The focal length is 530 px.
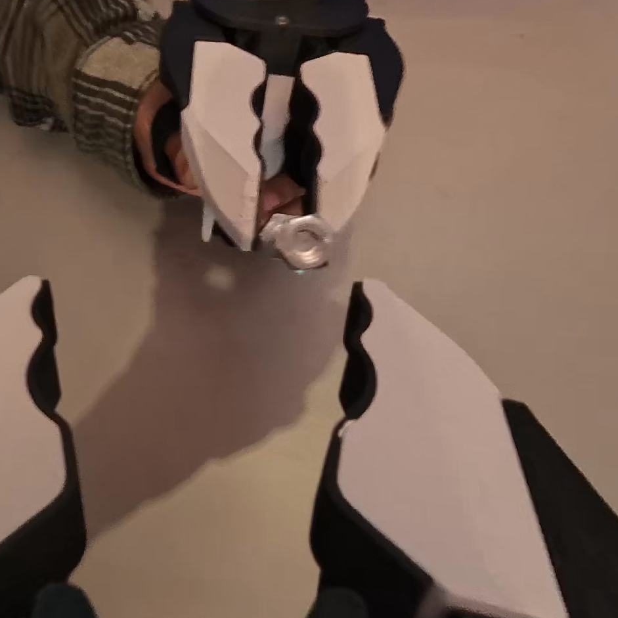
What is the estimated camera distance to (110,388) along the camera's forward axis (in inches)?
13.81

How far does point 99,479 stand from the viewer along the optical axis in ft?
1.15

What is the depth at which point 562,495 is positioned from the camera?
8.1 centimetres

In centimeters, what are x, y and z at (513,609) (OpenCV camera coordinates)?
(2.1, 3.4, 6.5)

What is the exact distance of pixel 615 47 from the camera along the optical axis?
367 millimetres

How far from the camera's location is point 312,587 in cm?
35.9

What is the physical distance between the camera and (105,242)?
35.0cm

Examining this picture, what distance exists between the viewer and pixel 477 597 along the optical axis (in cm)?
6.5

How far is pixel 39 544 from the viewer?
6.1cm

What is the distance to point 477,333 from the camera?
365 millimetres
